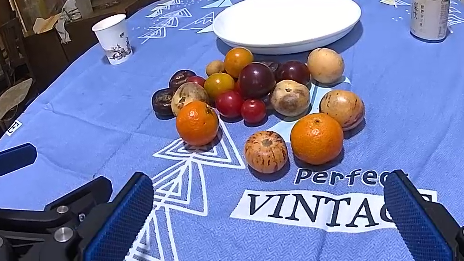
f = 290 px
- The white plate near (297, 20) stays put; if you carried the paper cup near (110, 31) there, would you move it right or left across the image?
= right
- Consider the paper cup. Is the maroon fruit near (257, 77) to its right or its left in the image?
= right
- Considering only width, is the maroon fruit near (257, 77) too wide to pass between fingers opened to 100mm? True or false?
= false
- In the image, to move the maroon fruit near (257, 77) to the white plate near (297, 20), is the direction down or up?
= up
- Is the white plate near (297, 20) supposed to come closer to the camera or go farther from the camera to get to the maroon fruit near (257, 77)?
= closer
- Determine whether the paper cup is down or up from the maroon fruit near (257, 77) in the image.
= up
